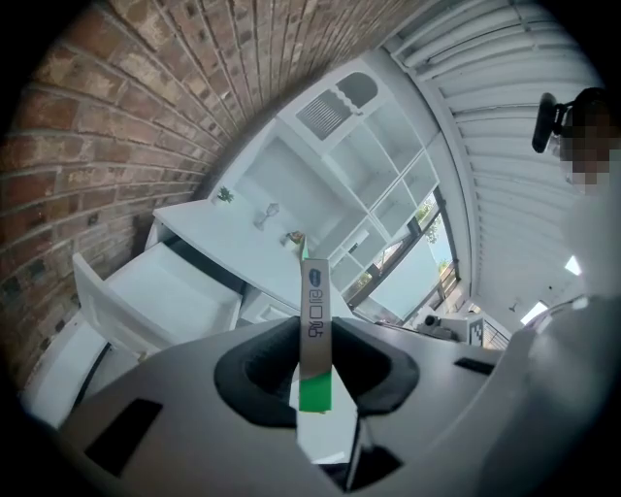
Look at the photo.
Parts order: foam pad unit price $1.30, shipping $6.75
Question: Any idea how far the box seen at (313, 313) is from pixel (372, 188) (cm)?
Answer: 98

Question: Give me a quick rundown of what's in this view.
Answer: A gripper is holding a slim white and green box in front of a white desk with an open drawer and shelving above it. There's a brick wall on the left, a few small items including a green plant on the desk, and windows further back. Part of a person with a blurred face shows at the right edge.

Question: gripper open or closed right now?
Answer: Closed on an object

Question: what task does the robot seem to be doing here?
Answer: Probably putting the box in the drawer

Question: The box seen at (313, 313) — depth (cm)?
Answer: 10

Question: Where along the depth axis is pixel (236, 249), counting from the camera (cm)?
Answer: 47

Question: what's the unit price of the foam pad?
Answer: The foam pad's unit price is $1.30.

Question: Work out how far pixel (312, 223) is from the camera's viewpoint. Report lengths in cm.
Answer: 106

